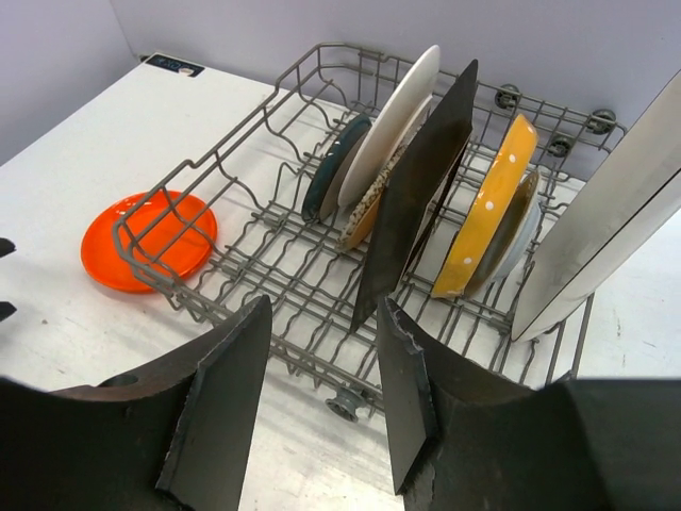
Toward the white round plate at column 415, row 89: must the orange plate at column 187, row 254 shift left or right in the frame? right
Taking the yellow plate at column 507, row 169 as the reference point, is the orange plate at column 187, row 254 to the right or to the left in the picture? left
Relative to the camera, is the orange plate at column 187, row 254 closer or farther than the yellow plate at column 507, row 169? farther
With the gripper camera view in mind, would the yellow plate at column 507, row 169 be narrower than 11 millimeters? no
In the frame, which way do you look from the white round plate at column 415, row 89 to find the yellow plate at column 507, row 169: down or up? down
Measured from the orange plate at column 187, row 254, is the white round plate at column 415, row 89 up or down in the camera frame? up
